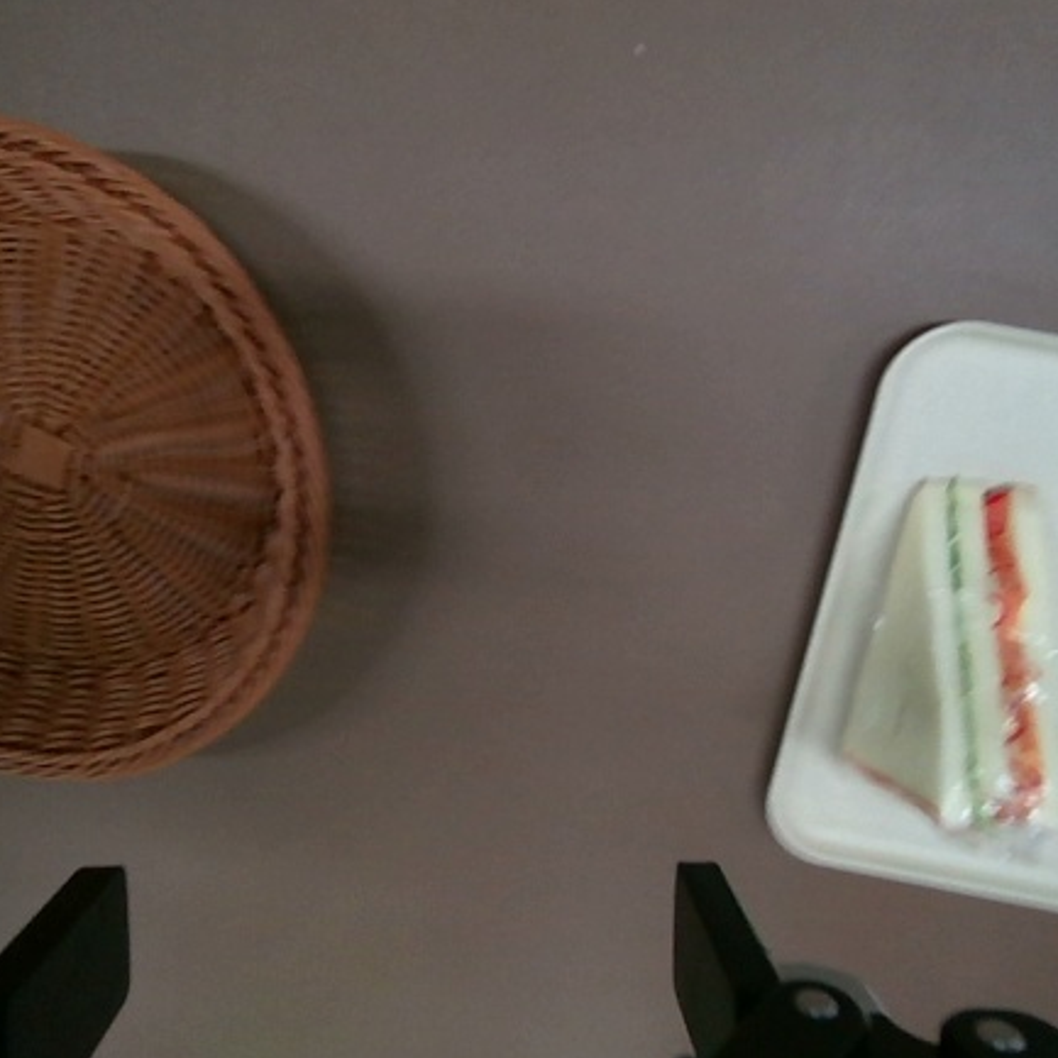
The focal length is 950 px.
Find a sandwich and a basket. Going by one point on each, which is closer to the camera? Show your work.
Sandwich: at (961, 651), depth ≈ 36.6 cm
Basket: at (15, 433), depth ≈ 44.1 cm
Comparison: 36.6 < 44.1
Closer: sandwich
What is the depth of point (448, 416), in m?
0.433
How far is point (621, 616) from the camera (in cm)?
45.3
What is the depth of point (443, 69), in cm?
39.3
